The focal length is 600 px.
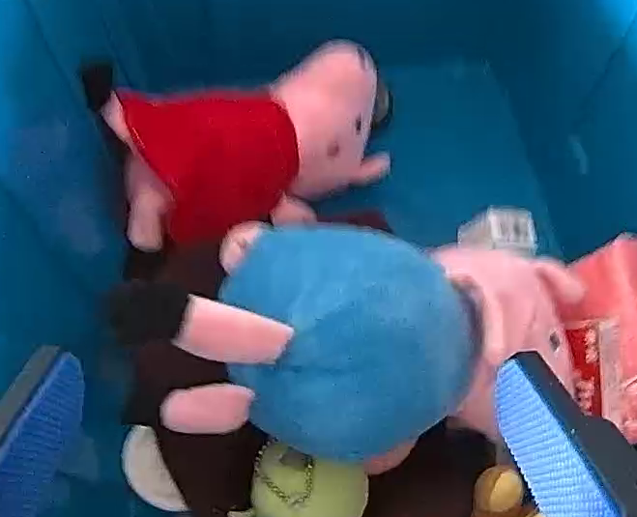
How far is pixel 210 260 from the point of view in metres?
0.335

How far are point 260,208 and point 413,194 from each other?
13.7cm

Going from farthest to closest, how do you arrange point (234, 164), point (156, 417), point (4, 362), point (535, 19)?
point (535, 19) → point (234, 164) → point (156, 417) → point (4, 362)

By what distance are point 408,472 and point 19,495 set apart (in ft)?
0.779

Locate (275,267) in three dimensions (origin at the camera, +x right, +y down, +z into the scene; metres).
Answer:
(-0.017, 0.003, 0.228)

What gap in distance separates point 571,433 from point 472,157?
0.407m

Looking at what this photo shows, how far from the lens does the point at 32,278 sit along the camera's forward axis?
23.3 cm

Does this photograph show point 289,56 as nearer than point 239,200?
No

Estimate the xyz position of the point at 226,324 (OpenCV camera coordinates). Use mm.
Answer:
(-31, 23, 204)

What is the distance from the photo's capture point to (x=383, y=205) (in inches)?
17.70

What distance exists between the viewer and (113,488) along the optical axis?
0.271 meters

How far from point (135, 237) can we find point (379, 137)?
8.86 inches

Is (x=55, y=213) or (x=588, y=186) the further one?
(x=588, y=186)

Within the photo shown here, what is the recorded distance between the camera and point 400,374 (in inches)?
8.65

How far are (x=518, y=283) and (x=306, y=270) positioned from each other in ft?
0.340

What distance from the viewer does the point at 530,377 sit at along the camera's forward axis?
10.5 cm

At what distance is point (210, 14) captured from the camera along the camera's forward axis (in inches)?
16.59

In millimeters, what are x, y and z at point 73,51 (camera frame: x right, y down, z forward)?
(-140, -116, 306)

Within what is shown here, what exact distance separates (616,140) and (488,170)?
0.129 m

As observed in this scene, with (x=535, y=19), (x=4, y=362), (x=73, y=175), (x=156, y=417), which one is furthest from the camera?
(x=535, y=19)

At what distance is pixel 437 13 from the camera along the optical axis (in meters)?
0.458

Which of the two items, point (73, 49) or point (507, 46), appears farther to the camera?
point (507, 46)

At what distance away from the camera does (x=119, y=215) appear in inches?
14.03
